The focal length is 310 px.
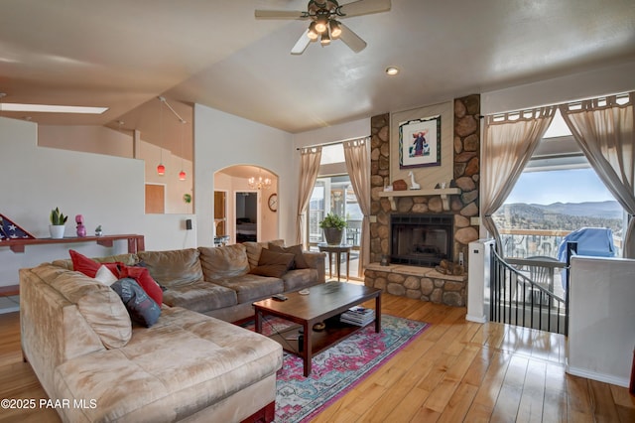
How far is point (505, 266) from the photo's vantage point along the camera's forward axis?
3.98 m

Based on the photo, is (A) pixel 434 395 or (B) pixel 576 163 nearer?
(A) pixel 434 395

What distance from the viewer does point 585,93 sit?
3809mm

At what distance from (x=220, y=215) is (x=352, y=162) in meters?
5.94

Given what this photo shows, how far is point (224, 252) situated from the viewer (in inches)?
162

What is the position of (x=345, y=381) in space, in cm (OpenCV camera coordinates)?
(22, 134, 240)

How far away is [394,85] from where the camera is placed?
4.35 metres

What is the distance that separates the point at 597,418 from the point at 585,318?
31.1 inches

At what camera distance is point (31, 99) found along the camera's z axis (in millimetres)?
4637

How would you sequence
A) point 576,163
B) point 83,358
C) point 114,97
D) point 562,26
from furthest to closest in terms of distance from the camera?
point 114,97 → point 576,163 → point 562,26 → point 83,358

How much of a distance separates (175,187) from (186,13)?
734 cm

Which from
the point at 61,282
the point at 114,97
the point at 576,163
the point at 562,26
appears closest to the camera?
the point at 61,282

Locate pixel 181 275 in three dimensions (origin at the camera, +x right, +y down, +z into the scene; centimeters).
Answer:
(-160, 75, 359)

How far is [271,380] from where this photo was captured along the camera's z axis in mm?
1940

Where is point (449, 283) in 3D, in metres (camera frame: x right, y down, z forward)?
(1.90, 1.03, 4.38)

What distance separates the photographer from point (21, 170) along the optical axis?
154 inches

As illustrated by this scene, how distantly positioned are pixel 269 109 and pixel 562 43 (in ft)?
13.3

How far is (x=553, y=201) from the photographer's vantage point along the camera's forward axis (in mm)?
4246

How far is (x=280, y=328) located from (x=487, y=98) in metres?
4.30

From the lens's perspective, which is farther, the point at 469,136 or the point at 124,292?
the point at 469,136

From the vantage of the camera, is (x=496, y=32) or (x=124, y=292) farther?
(x=496, y=32)

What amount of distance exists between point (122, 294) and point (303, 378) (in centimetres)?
149

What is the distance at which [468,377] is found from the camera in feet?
8.11
